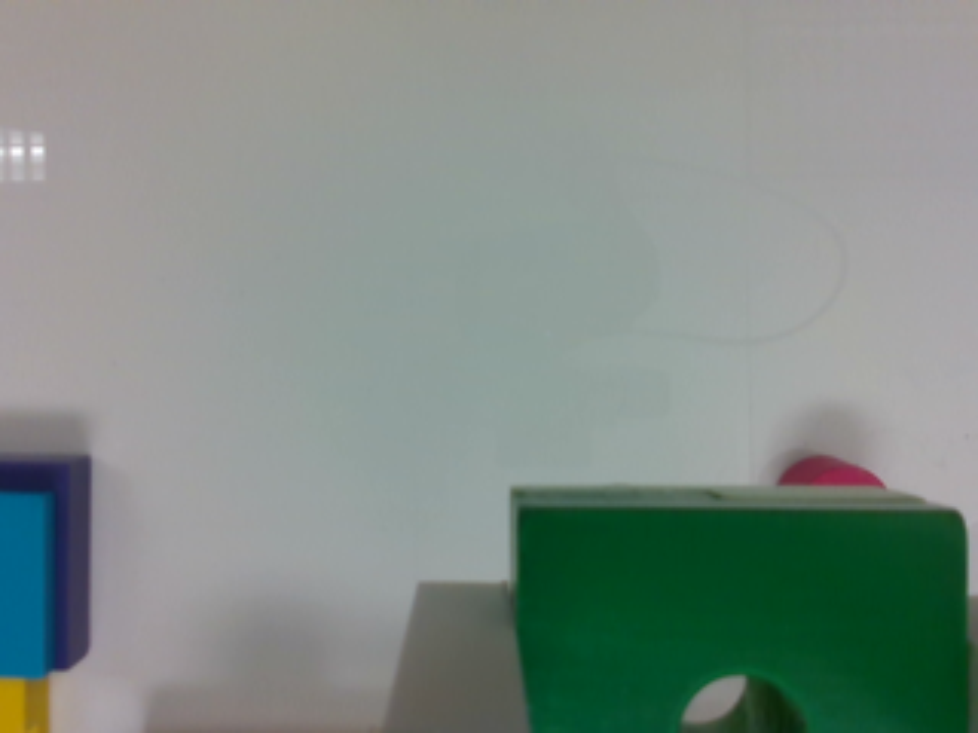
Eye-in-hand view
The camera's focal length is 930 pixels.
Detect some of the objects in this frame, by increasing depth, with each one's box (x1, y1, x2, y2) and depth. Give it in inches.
- green block: [510, 486, 969, 733], 4.2 in
- red cylinder: [779, 455, 886, 489], 13.4 in
- blue block: [0, 492, 55, 678], 13.4 in
- blue block: [0, 455, 92, 672], 13.7 in

